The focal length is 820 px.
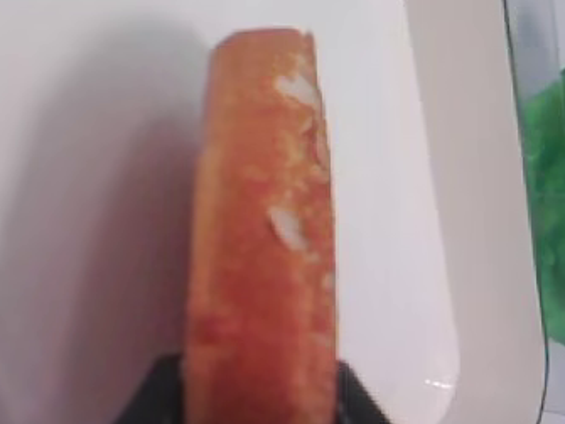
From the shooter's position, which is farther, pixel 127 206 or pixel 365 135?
pixel 365 135

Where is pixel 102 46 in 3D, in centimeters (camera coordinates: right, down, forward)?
(-3.3, -3.1, 15.2)

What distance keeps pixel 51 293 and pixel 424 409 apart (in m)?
0.138

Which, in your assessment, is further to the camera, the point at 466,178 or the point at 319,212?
the point at 466,178

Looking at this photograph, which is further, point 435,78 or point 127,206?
point 435,78

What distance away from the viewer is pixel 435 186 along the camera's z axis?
0.241 m

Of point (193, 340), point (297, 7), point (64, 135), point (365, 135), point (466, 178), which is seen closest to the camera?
point (193, 340)

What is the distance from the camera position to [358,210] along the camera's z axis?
21.6 cm

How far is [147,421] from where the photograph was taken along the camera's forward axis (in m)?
0.095

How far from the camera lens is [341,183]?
0.209 meters

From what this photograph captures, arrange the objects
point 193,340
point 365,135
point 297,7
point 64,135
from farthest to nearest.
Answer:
point 365,135 > point 297,7 > point 64,135 > point 193,340

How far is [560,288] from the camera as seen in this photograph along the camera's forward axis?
0.934ft

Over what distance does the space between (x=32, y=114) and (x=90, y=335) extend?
1.68 inches

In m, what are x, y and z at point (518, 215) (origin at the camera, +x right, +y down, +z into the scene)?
(0.066, 0.001, 0.236)

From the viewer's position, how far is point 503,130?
227mm

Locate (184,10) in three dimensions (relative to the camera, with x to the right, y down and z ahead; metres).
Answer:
(-0.020, -0.040, 0.165)

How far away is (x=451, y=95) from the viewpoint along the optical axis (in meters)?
0.229

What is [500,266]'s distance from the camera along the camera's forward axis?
0.244 meters

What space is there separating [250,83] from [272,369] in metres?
0.039

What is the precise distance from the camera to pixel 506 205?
236mm

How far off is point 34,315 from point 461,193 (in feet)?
0.445

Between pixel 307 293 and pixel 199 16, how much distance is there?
0.094 meters
